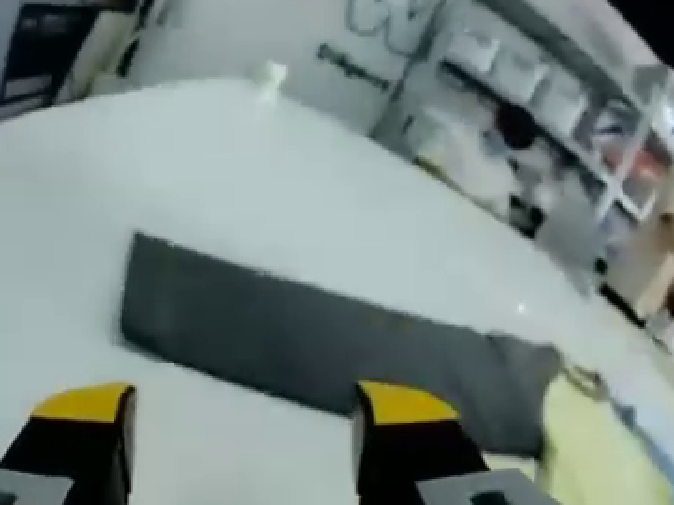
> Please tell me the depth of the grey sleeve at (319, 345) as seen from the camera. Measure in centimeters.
That's 23.0 cm.
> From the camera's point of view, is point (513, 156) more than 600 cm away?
No
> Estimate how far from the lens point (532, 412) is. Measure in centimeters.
29.5 cm or so.
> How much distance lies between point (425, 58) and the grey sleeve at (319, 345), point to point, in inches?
About 102.6 in apart.
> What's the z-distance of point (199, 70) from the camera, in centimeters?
It's roughly 232.2 cm from the lens.
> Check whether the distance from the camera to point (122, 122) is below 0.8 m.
Yes
